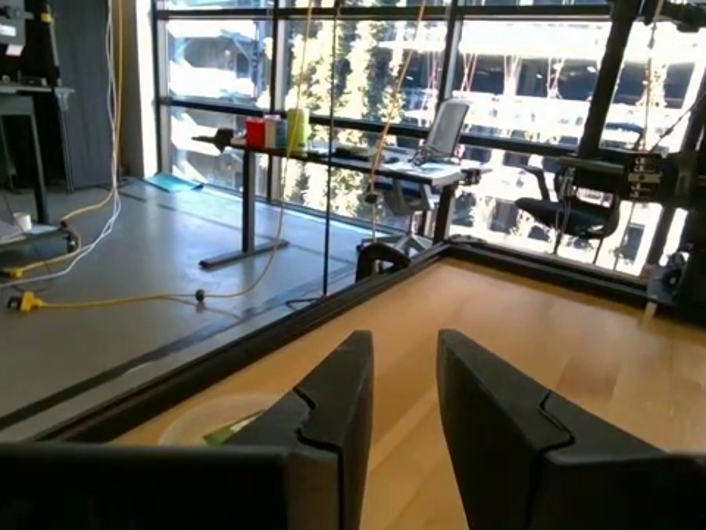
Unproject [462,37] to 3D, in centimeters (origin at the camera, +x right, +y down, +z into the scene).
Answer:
(75.4, -156.6, 328.3)

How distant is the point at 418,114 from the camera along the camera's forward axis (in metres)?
3.529

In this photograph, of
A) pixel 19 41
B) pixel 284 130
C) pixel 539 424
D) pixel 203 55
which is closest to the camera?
pixel 539 424

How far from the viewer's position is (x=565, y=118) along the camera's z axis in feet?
10.012

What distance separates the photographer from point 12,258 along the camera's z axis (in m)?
2.610

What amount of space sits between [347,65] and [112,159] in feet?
7.165

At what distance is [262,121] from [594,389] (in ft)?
7.440

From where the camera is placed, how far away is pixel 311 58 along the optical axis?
3740 millimetres

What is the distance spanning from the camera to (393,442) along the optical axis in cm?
36.3

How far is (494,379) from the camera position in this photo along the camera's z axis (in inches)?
3.09

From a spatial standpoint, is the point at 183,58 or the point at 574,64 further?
the point at 183,58

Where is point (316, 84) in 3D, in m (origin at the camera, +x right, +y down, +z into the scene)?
(-0.288, -1.428, 3.777)

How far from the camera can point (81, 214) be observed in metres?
3.583

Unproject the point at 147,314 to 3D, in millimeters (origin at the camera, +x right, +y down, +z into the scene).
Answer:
(-997, 239, 2295)

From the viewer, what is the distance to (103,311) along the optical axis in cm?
227.8

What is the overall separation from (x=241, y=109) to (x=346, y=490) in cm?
445.4

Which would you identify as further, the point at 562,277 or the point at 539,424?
the point at 562,277

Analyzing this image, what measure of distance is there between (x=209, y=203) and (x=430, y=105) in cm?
209.4

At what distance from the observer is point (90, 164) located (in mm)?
4027

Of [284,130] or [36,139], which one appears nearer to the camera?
[284,130]

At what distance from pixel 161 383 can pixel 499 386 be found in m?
0.366

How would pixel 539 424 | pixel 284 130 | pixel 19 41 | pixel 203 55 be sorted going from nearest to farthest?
1. pixel 539 424
2. pixel 284 130
3. pixel 19 41
4. pixel 203 55

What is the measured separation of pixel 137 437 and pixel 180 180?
4.694m
